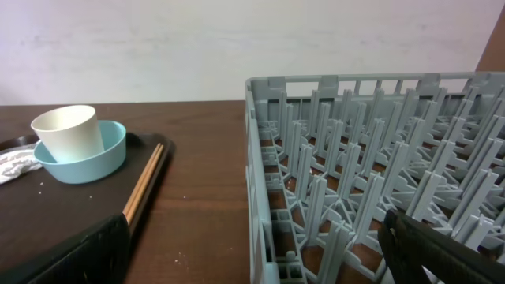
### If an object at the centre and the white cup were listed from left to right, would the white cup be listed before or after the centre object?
before

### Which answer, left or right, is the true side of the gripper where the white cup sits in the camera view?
left

